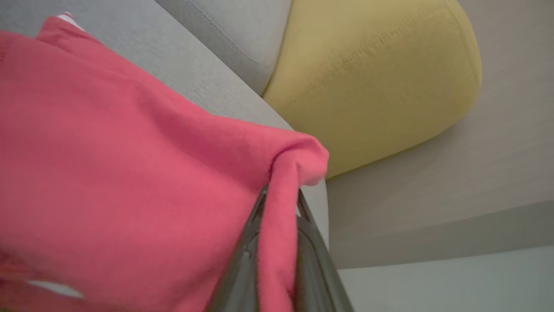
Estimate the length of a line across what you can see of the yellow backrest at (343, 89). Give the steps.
Real size ≈ 44.8 cm
Edges: (265, 89), (480, 89)
Size in pixels = 480 − 265 = 215 px
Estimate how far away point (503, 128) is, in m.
0.402
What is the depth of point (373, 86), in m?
0.392
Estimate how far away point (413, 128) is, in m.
0.453
